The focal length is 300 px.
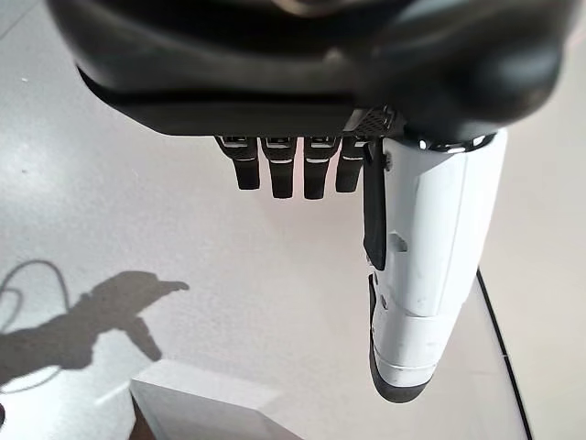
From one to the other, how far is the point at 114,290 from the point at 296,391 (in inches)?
17.24

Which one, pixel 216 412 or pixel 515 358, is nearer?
pixel 216 412

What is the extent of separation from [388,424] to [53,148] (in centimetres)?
101.0

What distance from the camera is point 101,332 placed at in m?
0.507

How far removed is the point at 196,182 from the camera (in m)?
0.742

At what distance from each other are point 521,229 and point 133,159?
1419 millimetres

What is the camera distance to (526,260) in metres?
1.207

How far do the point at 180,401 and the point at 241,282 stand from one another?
0.254 metres

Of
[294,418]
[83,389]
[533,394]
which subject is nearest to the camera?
[83,389]

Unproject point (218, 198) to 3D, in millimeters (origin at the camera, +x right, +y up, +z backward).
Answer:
(-214, 46, -763)

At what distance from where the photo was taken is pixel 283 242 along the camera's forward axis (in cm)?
82.8

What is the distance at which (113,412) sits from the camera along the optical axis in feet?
1.555

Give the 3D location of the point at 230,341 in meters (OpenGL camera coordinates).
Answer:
(-0.151, -0.266, -0.632)

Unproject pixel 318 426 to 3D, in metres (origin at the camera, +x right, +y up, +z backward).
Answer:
(0.038, -0.471, -0.664)

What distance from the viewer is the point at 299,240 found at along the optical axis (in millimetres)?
866

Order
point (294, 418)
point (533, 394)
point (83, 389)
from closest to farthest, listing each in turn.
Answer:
point (83, 389) < point (294, 418) < point (533, 394)

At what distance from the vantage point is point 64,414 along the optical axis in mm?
438

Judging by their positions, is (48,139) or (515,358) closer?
(48,139)

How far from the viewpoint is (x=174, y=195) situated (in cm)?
69.3

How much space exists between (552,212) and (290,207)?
109.7 cm

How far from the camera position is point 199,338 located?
598 millimetres

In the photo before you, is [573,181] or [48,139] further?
[573,181]

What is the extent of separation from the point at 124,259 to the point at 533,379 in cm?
147.8
